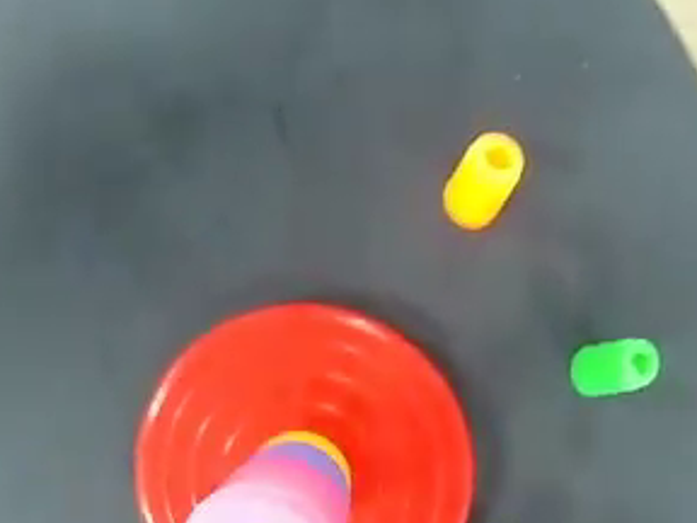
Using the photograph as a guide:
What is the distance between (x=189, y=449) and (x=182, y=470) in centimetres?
1.2

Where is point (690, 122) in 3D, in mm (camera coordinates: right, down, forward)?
(245, -114, 303)

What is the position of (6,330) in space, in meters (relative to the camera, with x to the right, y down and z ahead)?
(-0.216, 0.034, 0.270)

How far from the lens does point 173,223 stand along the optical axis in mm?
284

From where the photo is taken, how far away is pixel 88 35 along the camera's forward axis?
1.073 feet

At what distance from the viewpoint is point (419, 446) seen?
23.2cm

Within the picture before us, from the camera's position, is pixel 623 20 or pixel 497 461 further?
pixel 623 20

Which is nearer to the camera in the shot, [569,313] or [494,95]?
[569,313]

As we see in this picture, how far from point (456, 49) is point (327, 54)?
0.08 m

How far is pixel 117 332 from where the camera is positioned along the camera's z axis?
0.27 m

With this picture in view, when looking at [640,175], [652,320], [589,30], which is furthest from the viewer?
[589,30]

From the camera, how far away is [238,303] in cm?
27.1

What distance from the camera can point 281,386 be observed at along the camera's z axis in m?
0.24

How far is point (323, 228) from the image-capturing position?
282 mm

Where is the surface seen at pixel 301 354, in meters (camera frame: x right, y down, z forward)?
(-0.022, 0.044, 0.241)

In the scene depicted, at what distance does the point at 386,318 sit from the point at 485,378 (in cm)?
6.2

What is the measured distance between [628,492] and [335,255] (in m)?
0.22

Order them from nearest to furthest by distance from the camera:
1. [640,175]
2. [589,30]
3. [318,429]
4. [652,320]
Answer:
[318,429]
[652,320]
[640,175]
[589,30]

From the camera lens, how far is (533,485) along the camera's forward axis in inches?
9.59

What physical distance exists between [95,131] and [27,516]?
25.0 centimetres

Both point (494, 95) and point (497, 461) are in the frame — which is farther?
point (494, 95)

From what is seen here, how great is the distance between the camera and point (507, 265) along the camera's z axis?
0.905 feet
